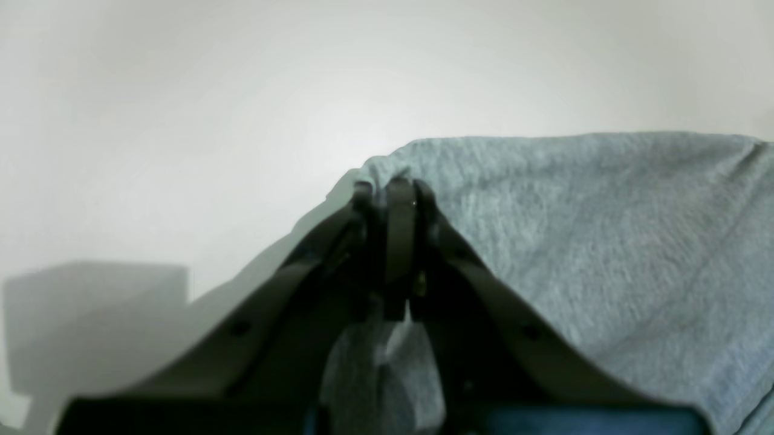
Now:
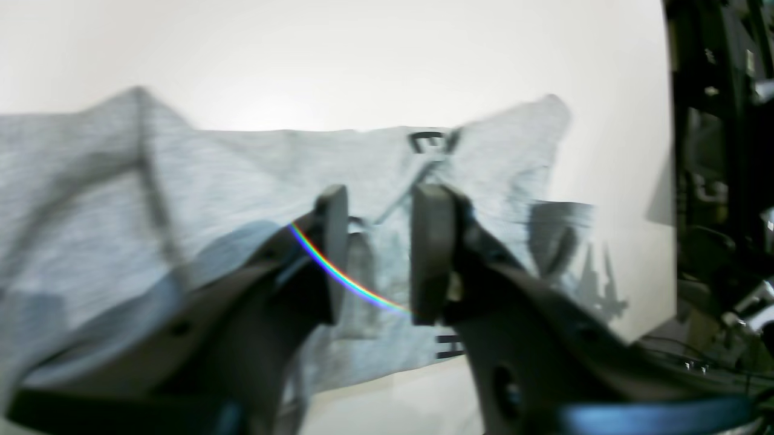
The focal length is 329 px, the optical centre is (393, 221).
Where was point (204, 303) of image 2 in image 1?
on the gripper
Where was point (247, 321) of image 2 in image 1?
on the gripper
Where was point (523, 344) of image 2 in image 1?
on the gripper
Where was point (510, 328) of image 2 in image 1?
on the gripper
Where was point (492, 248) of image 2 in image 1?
on the gripper
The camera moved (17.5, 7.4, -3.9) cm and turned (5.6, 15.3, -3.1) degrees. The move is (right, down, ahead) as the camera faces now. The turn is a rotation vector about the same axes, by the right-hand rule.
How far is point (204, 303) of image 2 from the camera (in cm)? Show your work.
Same point in image 1: it moves with the camera, so can't triangulate
Depth ≈ 6.7 cm
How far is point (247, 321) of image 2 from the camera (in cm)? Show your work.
Same point in image 1: it moves with the camera, so can't triangulate
Depth ≈ 6.7 cm
